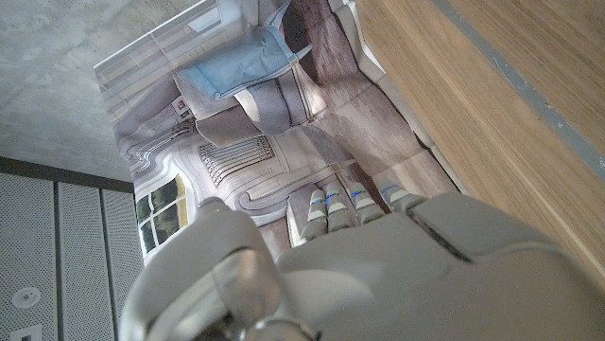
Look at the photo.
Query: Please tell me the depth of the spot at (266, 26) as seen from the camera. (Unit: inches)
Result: 25.1
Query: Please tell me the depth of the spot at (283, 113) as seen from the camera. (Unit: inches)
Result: 25.6
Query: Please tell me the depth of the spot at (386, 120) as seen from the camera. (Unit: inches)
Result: 22.2
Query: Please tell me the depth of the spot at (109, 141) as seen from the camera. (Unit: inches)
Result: 43.4
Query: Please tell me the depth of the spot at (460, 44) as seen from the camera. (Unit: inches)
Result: 12.5
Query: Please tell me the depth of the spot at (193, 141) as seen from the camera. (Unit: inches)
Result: 24.6
